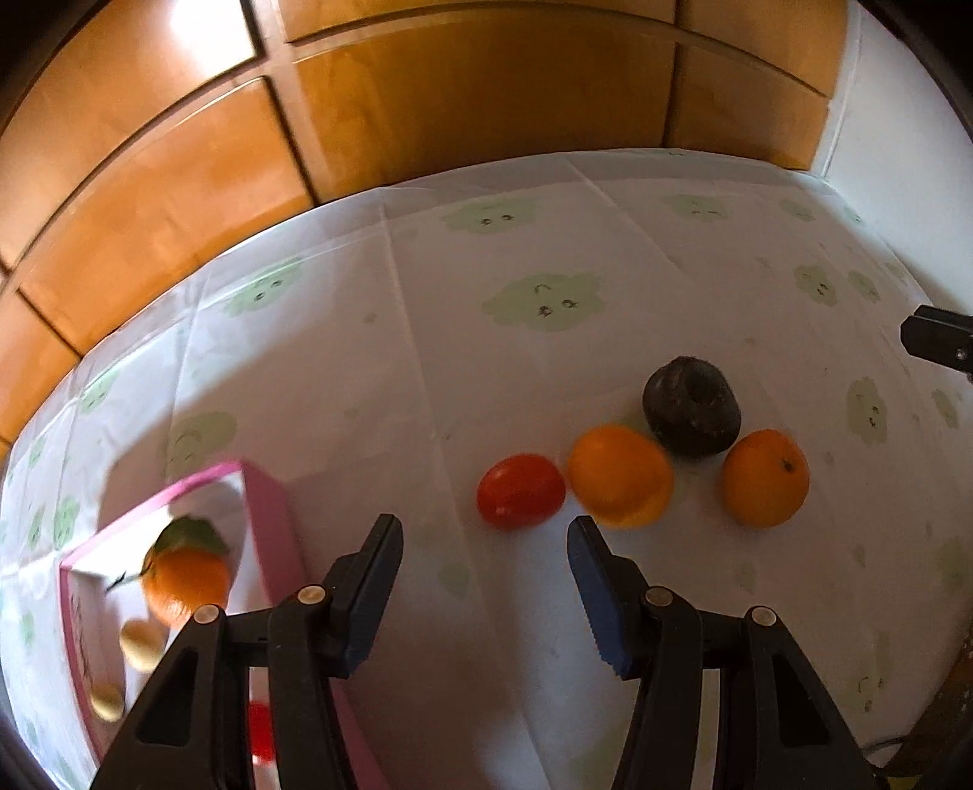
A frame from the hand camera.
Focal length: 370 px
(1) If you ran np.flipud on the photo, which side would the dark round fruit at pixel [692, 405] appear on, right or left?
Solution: right
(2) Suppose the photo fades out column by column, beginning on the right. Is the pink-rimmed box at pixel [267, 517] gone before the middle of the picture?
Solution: no
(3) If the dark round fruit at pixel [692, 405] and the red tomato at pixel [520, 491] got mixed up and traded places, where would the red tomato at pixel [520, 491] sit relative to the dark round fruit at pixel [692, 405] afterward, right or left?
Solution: right
